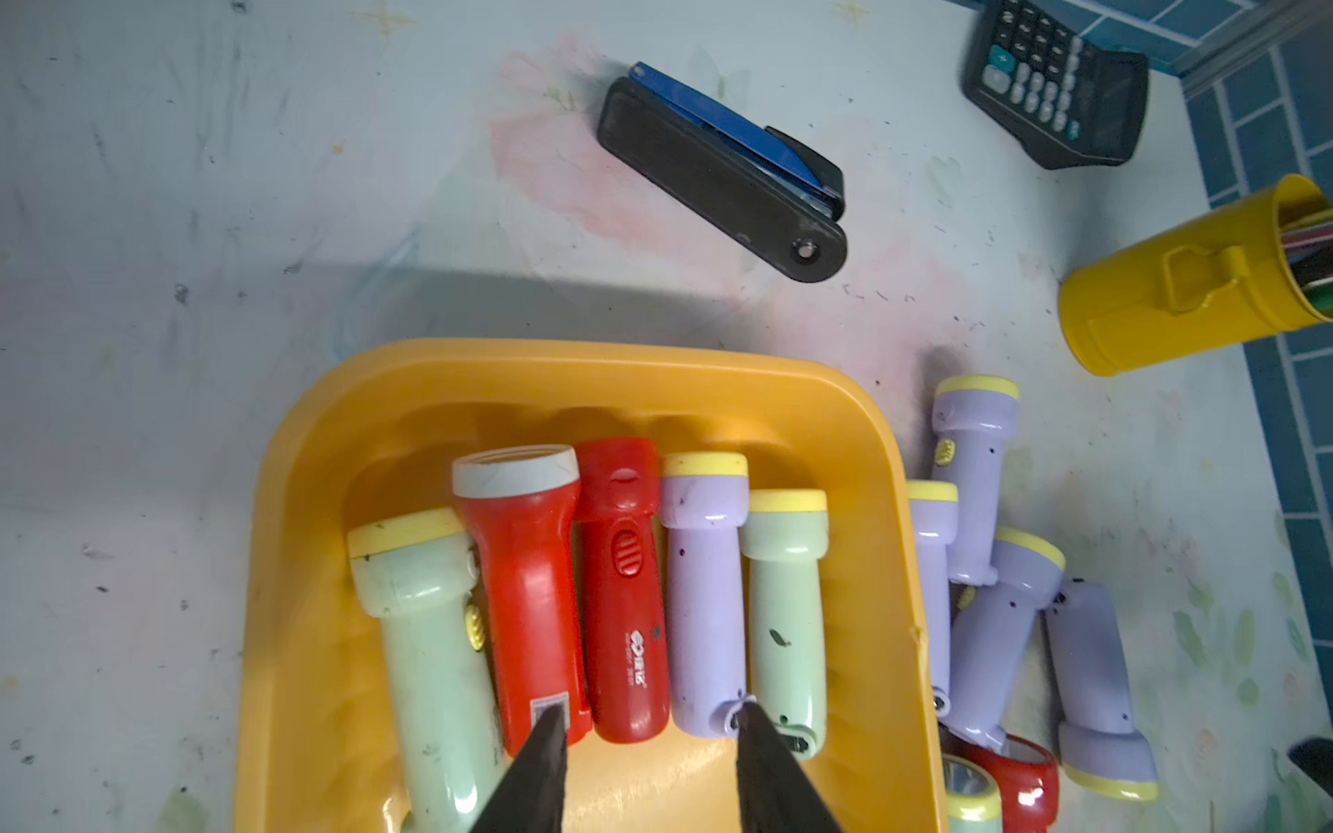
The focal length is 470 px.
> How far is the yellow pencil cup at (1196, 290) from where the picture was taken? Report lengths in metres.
0.31 metres
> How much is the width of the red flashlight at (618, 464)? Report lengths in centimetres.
3 centimetres
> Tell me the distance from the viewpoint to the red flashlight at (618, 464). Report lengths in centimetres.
20 centimetres
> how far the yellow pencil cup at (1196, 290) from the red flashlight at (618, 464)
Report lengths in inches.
16 inches
